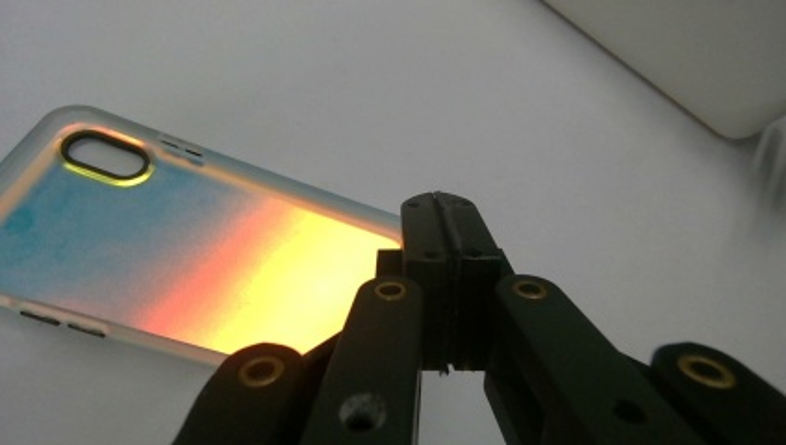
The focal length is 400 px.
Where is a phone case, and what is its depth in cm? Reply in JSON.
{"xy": [191, 256], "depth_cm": 14.5}
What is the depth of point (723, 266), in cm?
22.7
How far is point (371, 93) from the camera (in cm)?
21.4
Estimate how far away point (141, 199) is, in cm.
14.9
